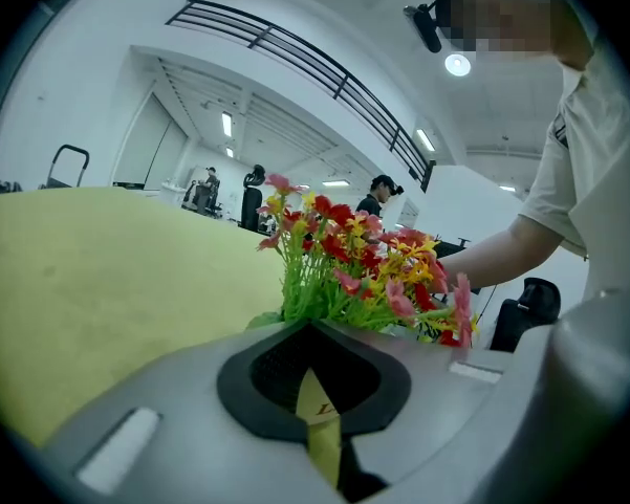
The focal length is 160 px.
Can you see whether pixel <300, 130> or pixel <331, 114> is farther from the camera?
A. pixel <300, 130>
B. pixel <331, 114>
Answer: A
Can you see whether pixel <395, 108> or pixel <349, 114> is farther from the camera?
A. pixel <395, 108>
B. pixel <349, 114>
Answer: A
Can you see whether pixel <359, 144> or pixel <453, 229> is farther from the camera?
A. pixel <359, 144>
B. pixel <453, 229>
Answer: B
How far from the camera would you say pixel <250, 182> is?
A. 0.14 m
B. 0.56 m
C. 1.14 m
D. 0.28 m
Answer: C
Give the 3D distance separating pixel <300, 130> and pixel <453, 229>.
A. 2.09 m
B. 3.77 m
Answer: B
